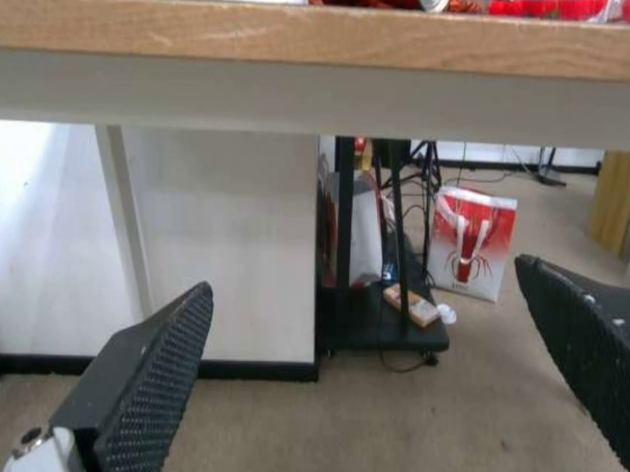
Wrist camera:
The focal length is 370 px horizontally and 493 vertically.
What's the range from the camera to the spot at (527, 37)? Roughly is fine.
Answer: 19 cm
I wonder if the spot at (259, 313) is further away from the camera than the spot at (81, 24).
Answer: yes
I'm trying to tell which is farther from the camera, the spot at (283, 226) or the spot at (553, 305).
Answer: the spot at (283, 226)
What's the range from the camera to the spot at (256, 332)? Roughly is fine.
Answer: 103 cm
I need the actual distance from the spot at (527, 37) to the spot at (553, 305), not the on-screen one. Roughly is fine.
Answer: 14 cm
